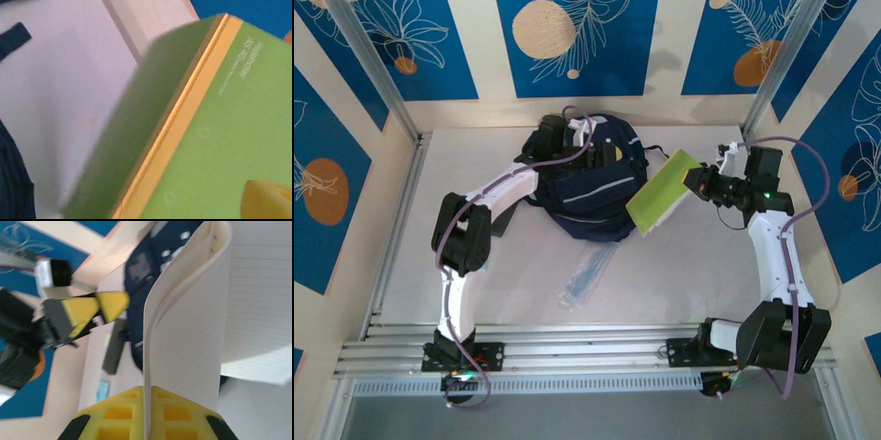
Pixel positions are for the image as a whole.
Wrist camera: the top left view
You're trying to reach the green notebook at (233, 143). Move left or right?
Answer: right
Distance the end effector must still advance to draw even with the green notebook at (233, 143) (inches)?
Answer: about 3.9 inches
